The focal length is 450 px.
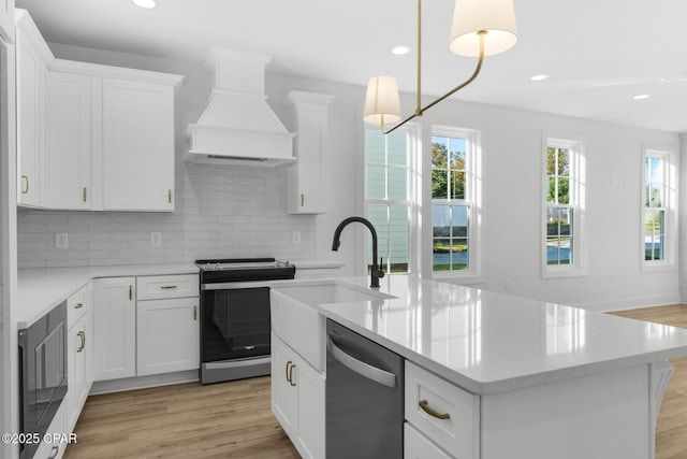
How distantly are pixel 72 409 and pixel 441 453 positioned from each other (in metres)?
2.22

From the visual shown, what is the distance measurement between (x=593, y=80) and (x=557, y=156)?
1.78m

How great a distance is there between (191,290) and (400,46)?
2.60m

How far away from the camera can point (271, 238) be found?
430 centimetres

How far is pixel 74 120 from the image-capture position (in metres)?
3.27

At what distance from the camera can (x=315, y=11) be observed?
3.09m

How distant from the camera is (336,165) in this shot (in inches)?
182

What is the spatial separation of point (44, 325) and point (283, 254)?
260 cm

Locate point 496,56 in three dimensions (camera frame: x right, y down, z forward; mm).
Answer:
(1341, -1515, 3902)

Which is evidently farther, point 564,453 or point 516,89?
point 516,89

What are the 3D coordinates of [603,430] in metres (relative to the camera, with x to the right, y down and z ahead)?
(0.66, 0.51, 1.12)

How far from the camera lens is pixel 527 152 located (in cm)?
576

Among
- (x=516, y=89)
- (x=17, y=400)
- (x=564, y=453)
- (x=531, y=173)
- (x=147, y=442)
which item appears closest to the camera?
(x=564, y=453)

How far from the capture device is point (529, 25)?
3285 mm

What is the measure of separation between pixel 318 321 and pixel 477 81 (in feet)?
12.1

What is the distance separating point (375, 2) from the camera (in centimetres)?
296

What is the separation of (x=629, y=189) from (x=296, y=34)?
18.7 feet

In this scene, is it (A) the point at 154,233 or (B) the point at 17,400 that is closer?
(B) the point at 17,400

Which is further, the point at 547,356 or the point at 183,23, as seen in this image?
the point at 183,23

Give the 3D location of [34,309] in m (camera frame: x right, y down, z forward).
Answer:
(-1.25, 0.32, 1.80)

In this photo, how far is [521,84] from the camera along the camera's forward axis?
4.70 meters

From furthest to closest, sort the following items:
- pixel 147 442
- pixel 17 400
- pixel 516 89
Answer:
pixel 516 89 → pixel 147 442 → pixel 17 400

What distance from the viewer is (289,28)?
3.35 meters
